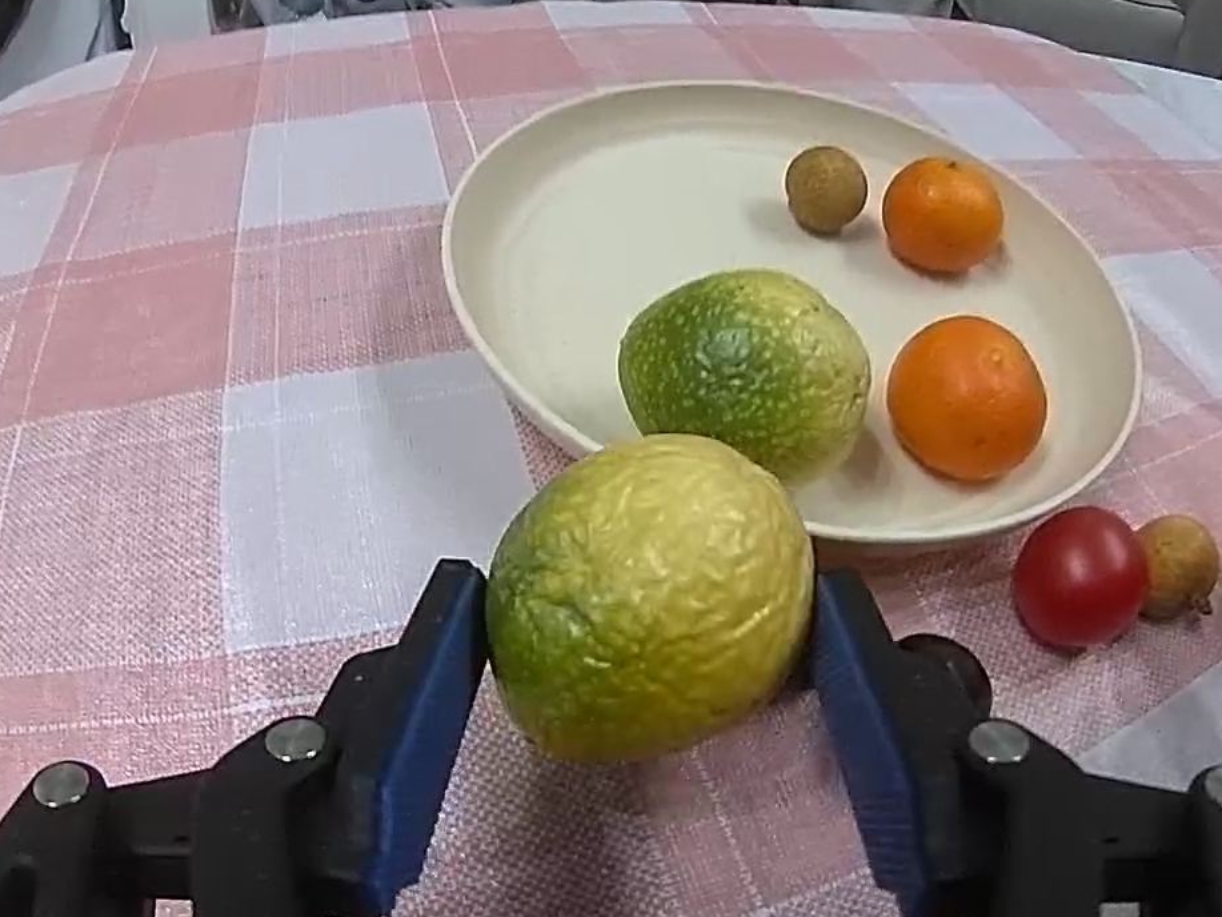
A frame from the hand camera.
Q: Looking at the frame, which way is the cream plate seen at (613, 197) from the green-yellow fruit seen at (650, 583), up or down?
A: up
Q: Is the width of the green-yellow fruit seen at (650, 583) shorter than 100 mm? Yes or no?
A: yes
Q: is the cream plate seen at (613, 197) closer to the camera than the green-yellow fruit seen at (650, 583) or farther? one word please
A: farther
